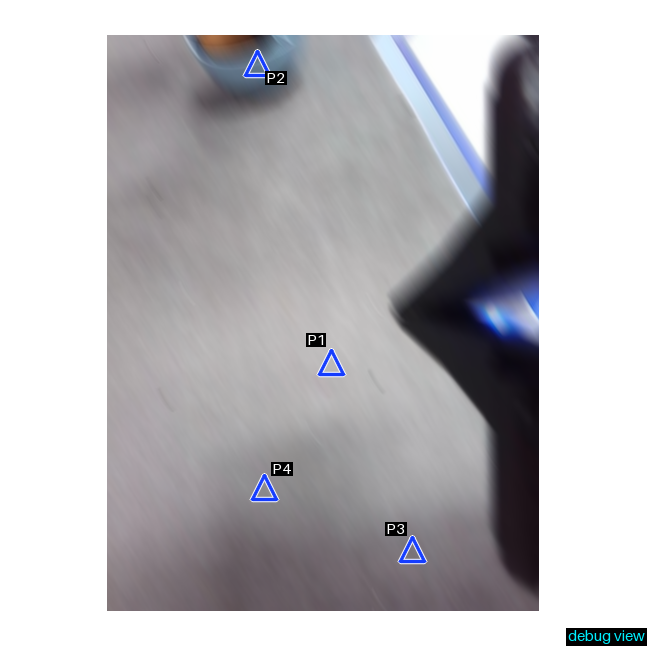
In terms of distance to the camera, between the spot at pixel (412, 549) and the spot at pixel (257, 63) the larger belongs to the spot at pixel (257, 63).
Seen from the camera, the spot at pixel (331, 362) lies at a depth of 11.5 inches.
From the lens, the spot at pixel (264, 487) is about 10.4 inches away.
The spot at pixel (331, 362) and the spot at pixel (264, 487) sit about 3.5 inches from each other.
